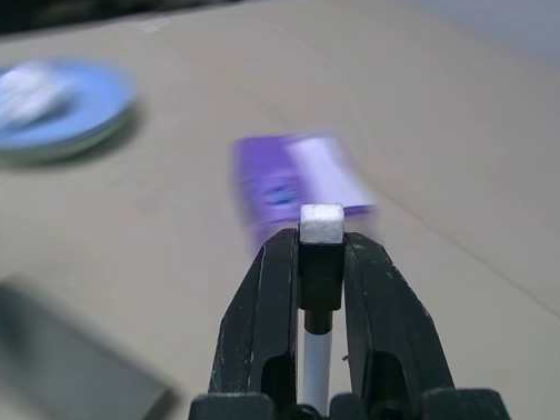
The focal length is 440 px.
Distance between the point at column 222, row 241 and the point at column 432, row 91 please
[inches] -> Looks like 19.3 in.
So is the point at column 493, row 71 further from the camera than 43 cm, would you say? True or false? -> True.
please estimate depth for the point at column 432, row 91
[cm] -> Around 72.3 cm.
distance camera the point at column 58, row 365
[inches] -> The depth is 11.0 in.
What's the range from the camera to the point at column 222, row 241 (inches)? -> Close to 16.2 in.
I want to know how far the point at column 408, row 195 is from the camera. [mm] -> Roughly 510 mm from the viewpoint.
